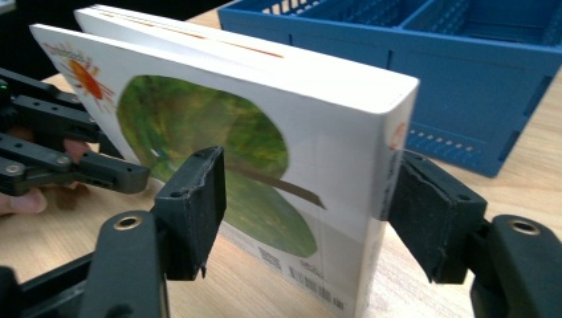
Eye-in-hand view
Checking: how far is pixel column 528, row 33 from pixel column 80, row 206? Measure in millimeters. about 496 mm
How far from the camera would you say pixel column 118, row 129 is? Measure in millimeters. about 179 mm
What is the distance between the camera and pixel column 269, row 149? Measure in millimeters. about 85 mm
